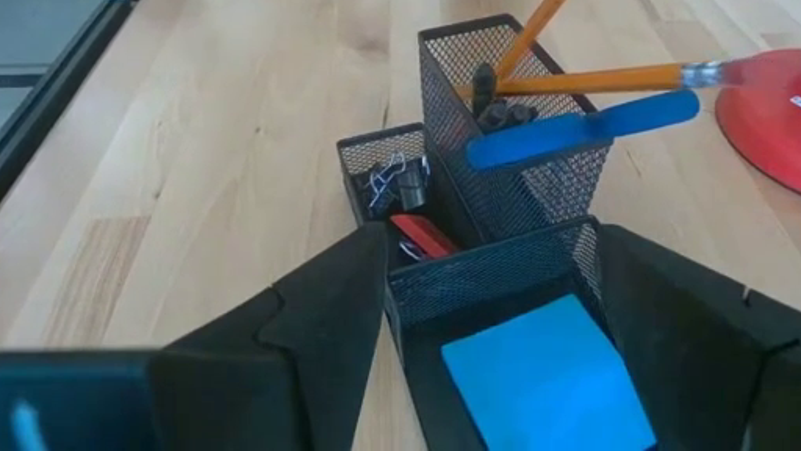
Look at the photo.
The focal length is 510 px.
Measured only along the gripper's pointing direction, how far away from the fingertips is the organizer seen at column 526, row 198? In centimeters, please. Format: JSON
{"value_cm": 11.4}
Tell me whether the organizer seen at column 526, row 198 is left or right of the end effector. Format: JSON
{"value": "right"}
